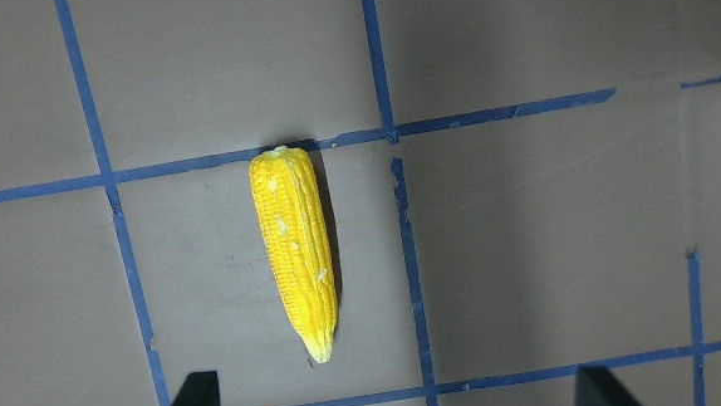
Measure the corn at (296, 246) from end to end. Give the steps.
True span ≈ 18.6 cm
Edge pixels: (275, 148), (322, 362)
Span in pixels = sqrt((322 - 275)^2 + (362 - 148)^2) = 219 px
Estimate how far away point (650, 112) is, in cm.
47.4
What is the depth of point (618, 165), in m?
0.483
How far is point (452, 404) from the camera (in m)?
0.530
